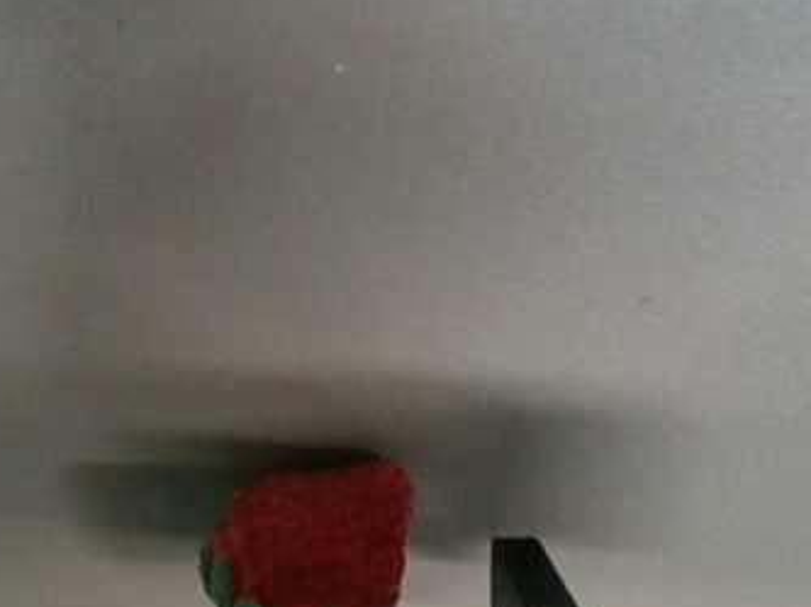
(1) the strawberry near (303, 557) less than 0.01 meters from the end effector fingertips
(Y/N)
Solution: N
